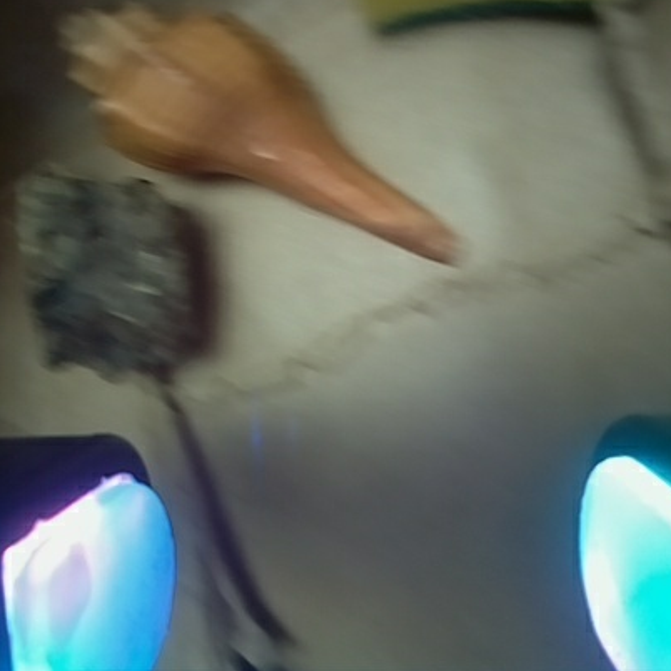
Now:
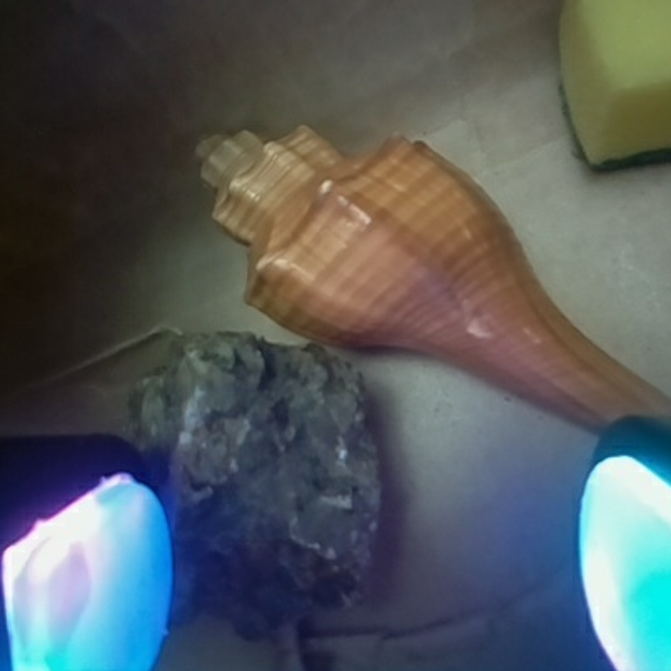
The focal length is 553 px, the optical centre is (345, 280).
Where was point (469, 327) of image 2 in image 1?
[259, 152]
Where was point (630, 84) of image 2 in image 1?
out of view
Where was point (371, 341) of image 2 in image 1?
[194, 166]
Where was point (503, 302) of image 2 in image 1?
[286, 133]
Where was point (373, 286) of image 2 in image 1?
[182, 122]
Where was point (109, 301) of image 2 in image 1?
[10, 155]
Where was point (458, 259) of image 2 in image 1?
[245, 100]
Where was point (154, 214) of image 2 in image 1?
[38, 82]
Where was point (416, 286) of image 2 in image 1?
[214, 121]
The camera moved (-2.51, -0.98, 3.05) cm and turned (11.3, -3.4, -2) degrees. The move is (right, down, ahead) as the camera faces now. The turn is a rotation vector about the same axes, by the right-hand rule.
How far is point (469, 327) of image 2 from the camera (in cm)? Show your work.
Match in image 1: (259, 152)
Lens distortion: small
Corrected for the turn = (259, 152) rotated by (-11.3, 3.4, 2) degrees = (297, 262)
Disparity in x = 297 − 469 = -172 px
Pixels from centre = 297 − 345 = -48 px
Depth = (focal length × move right − pixels from centre × move ahead) / disparity = (553 × (-2.51) − (-48) × 3.05) / (-172) = (-1388.03 − (-146.4)) / (-172) = -1241.63 / (-172) = 7.2 cm
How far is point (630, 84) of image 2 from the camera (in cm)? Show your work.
Match in image 1: out of view, so can't triangulate
Estimated depth ≈ 6.8 cm
